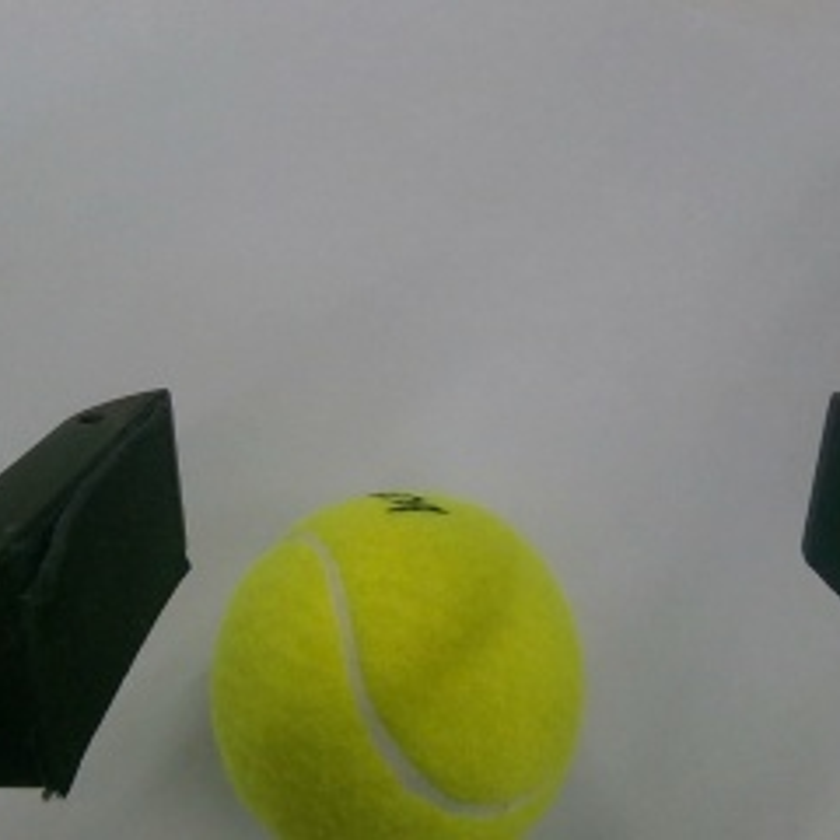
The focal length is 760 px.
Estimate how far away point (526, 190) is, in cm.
23.5
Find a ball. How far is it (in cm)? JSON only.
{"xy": [400, 670], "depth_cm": 11.1}
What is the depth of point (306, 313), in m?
0.201
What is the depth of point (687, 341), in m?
0.229
